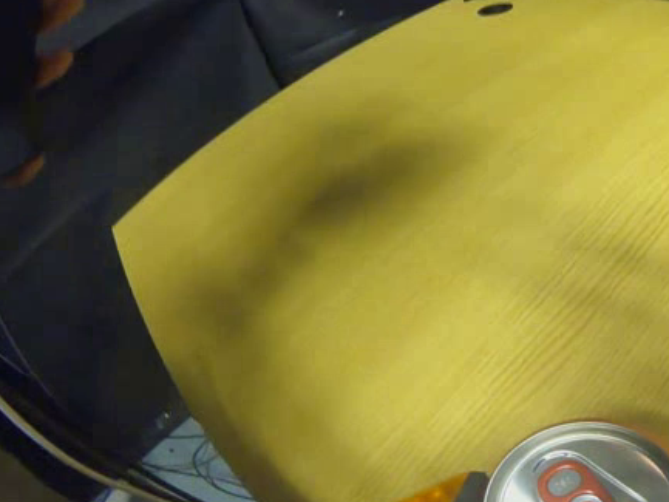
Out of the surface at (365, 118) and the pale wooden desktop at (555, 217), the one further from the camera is the surface at (365, 118).
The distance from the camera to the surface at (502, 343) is 258 millimetres.
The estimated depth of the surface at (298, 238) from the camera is 417 millimetres.
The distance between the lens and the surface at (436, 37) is 615 millimetres.
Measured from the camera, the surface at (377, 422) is 266 millimetres away.
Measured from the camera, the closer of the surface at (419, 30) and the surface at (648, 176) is the surface at (648, 176).
